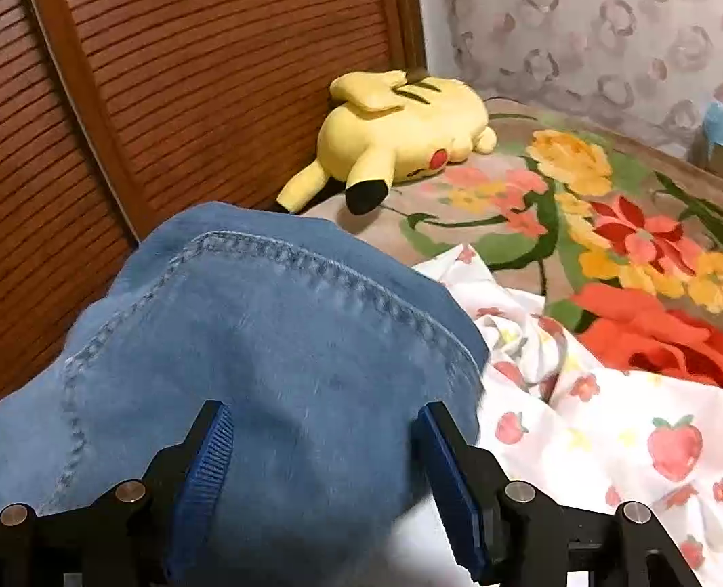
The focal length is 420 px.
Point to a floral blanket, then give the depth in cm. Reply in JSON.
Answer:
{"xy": [631, 243], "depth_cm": 64.7}

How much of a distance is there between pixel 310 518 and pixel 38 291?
0.55 m

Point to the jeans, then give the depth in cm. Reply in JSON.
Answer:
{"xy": [271, 344], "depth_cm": 11.8}

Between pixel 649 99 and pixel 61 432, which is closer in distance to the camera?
pixel 61 432

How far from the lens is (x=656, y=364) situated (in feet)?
1.54

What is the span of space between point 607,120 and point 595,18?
0.42m

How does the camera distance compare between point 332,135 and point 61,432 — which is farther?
point 332,135

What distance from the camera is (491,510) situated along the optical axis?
0.08 meters

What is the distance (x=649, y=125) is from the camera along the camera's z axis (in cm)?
130.5

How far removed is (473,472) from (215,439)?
0.204 feet

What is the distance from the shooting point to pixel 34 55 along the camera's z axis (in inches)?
13.14

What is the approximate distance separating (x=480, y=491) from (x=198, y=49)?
25.06 inches

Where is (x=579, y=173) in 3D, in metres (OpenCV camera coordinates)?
(0.468, -0.256, 0.803)

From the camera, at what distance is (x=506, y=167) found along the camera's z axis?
814 millimetres

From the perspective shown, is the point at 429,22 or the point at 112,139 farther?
the point at 429,22

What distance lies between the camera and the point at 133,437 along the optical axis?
0.11 meters

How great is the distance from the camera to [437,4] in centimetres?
156.3

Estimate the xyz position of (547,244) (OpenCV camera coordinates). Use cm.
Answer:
(30.0, -8.0, 64.2)

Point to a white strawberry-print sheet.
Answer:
[665,453]

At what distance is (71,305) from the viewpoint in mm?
502
